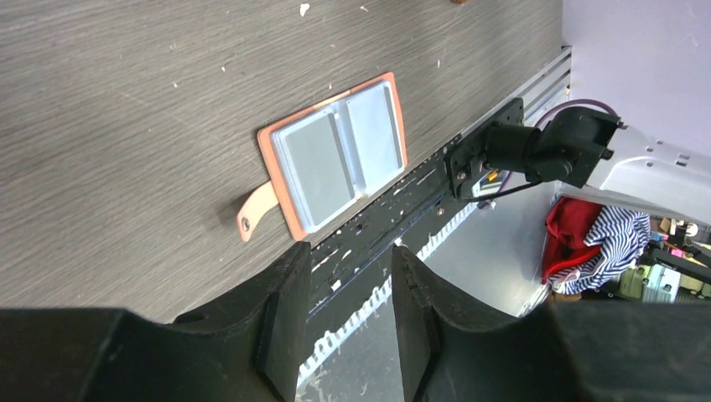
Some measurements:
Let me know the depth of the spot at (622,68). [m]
About 0.61 metres
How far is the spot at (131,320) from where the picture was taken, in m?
About 0.04 metres
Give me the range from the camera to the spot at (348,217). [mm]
About 364 millimetres
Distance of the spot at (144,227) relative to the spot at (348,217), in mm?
About 184 millimetres
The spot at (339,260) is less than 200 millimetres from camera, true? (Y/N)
N
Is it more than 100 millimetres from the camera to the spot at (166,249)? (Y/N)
Y
